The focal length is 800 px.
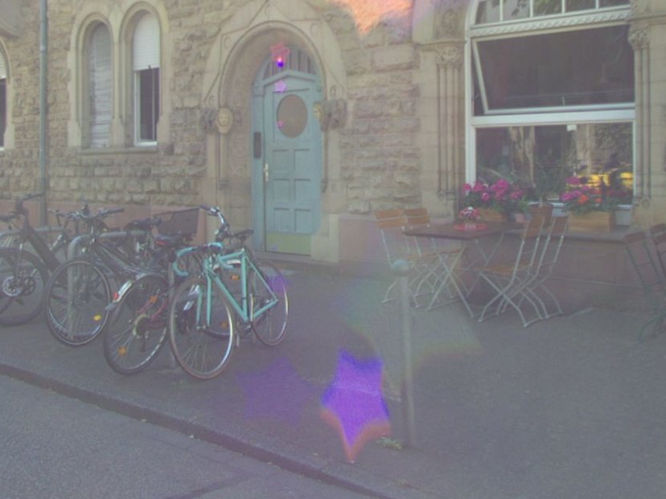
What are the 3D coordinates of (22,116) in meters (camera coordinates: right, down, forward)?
(-5.66, -2.32, 14.06)

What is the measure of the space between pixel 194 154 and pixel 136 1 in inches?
105

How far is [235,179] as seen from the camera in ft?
36.0

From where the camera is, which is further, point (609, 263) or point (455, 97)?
point (455, 97)

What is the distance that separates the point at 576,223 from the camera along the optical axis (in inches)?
324

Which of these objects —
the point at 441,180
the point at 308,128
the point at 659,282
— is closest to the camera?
the point at 659,282

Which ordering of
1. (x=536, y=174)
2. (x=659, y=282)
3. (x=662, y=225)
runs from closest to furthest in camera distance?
(x=659, y=282)
(x=662, y=225)
(x=536, y=174)

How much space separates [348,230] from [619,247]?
3115mm

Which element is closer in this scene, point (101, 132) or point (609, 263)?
point (609, 263)

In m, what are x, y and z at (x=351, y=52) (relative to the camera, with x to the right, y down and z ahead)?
(0.23, -2.25, 9.33)

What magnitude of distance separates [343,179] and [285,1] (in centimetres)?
238

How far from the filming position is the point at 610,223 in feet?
25.4

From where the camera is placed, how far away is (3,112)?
16.7m

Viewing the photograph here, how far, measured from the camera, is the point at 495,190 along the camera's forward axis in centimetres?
846

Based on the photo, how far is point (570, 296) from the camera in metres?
7.89

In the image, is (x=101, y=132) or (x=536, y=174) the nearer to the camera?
(x=536, y=174)

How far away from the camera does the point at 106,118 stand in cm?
1277

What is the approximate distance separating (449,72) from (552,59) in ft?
16.1

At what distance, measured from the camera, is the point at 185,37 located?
1118 cm

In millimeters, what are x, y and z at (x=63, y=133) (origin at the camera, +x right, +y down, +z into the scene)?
(-4571, -1893, 13201)

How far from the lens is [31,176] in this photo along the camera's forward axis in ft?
45.7

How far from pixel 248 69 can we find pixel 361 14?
212 centimetres

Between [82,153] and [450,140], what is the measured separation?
692cm
